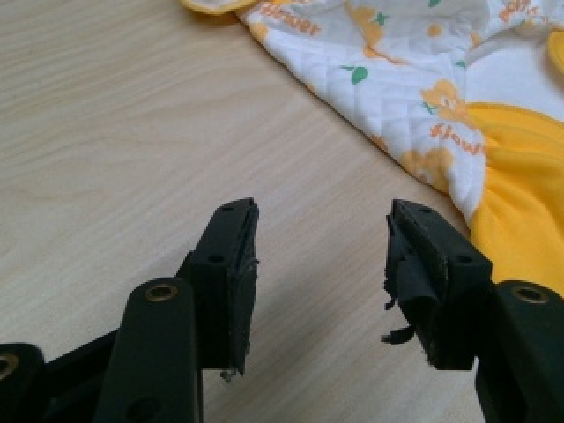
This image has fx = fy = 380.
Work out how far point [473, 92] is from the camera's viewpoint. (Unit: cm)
Estimated at 18.4cm.
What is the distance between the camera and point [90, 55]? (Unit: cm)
17.4cm, roughly.
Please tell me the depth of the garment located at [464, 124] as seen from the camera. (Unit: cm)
Depth: 16.1cm.
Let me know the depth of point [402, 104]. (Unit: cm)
Its depth is about 16.5cm.
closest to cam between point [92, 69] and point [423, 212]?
The closer one is point [423, 212].
